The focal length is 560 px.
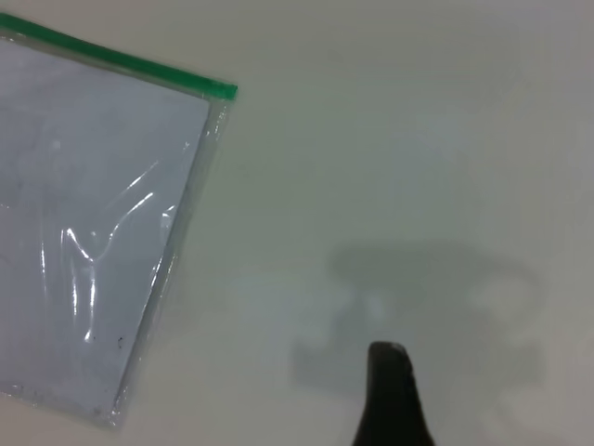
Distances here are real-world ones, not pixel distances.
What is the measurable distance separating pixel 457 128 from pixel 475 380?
168mm

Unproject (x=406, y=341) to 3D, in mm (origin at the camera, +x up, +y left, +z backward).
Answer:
(-74, -75, -371)

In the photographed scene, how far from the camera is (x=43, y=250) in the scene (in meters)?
0.376

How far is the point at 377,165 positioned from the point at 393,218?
38mm

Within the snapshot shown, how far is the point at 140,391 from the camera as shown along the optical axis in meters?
0.367

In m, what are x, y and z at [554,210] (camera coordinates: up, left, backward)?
(0.012, -0.176, -0.381)

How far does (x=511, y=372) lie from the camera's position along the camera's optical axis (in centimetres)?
36.9

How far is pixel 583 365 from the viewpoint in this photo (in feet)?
1.213

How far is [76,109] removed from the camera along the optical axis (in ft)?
1.270

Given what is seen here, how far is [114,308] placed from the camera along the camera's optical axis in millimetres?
372

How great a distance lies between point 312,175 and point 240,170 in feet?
0.160

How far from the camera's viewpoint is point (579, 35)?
0.395 m

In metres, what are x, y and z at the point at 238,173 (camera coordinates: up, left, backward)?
(0.037, 0.037, -0.383)

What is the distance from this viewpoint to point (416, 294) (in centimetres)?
37.4

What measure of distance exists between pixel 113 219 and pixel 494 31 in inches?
11.44

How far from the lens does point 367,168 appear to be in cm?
38.3

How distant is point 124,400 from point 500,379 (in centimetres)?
24.3

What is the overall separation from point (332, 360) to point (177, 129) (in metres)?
0.186
